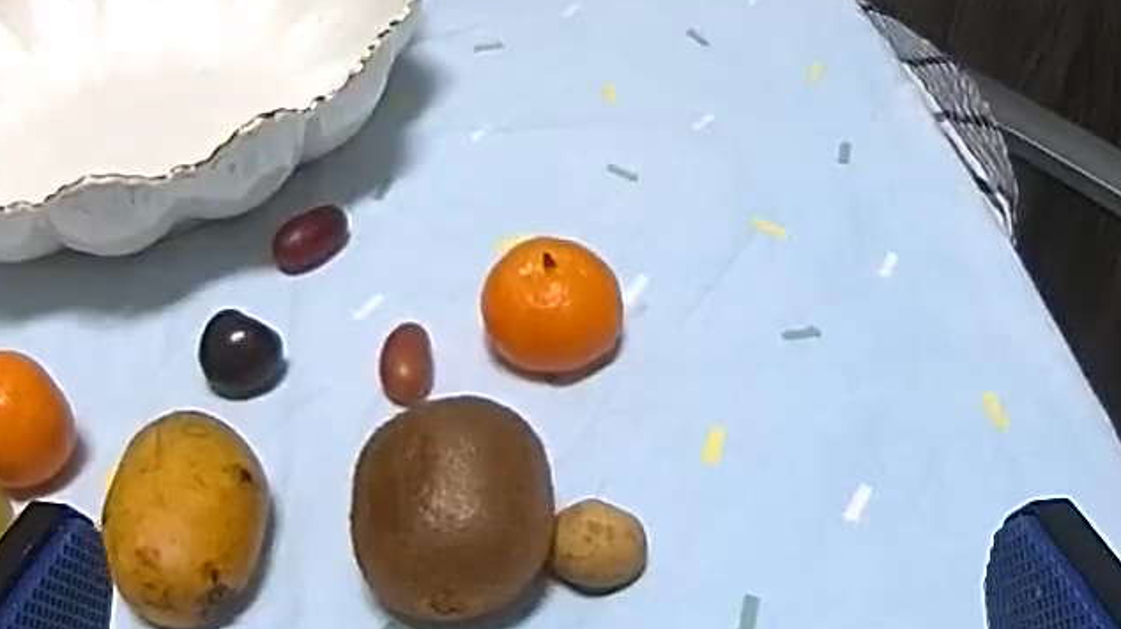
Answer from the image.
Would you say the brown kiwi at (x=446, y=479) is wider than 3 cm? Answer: yep
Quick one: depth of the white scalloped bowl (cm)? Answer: about 52.6 cm
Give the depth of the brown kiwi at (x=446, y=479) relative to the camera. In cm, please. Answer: about 27.0 cm
